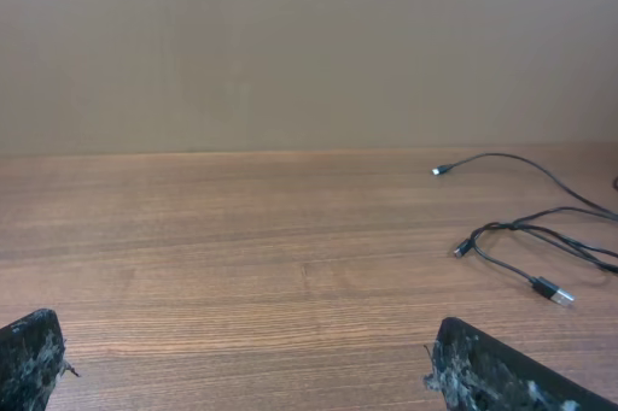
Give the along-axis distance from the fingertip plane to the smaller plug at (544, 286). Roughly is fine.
20 cm

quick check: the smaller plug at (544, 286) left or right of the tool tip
right

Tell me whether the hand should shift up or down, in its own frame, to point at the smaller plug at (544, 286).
down

